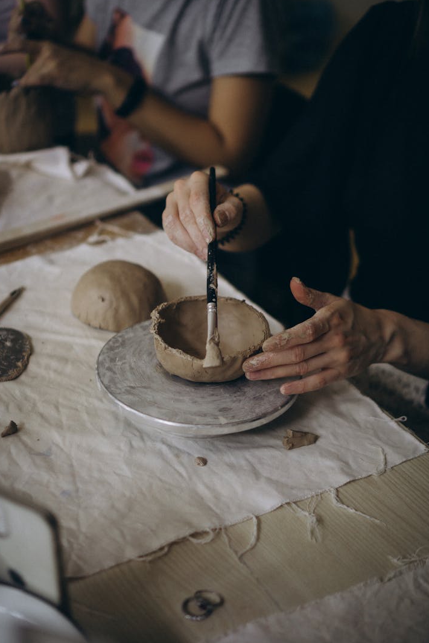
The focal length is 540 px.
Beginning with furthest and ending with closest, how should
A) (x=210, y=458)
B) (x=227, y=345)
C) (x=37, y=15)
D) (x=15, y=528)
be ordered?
(x=37, y=15) > (x=227, y=345) > (x=210, y=458) > (x=15, y=528)

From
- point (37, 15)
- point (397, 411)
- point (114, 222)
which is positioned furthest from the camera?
point (37, 15)

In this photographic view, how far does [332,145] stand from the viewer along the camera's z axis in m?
1.14

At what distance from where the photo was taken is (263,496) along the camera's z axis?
2.19 feet

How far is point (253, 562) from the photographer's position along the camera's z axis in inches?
23.4

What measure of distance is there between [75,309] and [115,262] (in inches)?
4.5

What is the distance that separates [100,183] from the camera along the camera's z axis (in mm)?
1510

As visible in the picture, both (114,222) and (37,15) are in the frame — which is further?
(37,15)

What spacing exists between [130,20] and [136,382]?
137 centimetres

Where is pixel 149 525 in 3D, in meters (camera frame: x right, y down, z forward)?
(-0.07, 0.23, 0.63)

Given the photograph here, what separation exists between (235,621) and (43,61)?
4.69 feet

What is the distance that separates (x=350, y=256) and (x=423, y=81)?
0.49 m

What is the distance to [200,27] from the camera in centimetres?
155

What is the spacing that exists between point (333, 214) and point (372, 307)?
23 centimetres

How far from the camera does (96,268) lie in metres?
1.01

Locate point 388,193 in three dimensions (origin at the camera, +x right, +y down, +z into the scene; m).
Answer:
(0.34, -0.25, 1.07)

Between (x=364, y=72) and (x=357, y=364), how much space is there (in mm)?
650

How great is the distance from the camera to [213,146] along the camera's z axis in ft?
5.22

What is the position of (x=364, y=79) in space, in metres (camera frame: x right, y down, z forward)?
(0.30, -0.49, 1.11)

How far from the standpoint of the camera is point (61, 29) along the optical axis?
1923mm

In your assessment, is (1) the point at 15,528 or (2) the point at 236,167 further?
(2) the point at 236,167

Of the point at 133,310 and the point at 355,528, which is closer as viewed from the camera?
the point at 355,528

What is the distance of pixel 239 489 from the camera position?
26.7 inches
